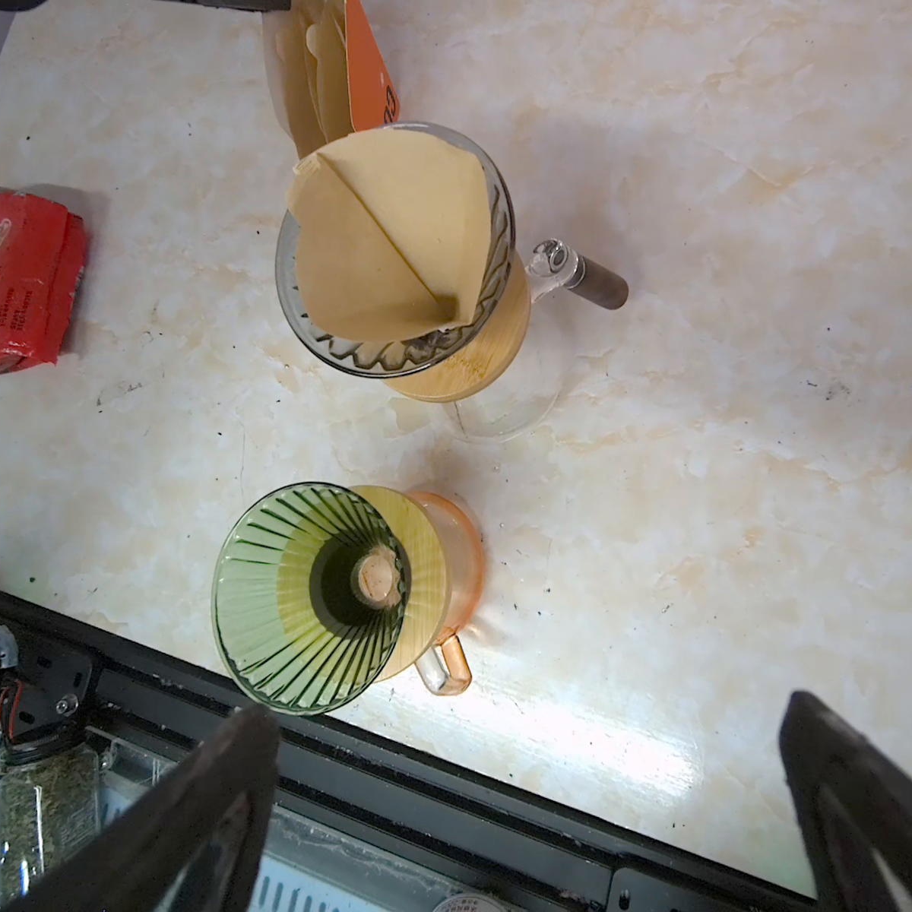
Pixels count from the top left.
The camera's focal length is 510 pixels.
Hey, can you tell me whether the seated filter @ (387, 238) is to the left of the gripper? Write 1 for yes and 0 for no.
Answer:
1
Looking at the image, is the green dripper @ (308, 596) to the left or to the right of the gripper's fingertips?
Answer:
Left
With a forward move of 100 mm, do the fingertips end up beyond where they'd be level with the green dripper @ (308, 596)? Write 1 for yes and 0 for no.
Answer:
0
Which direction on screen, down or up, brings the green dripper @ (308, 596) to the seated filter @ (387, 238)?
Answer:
Up
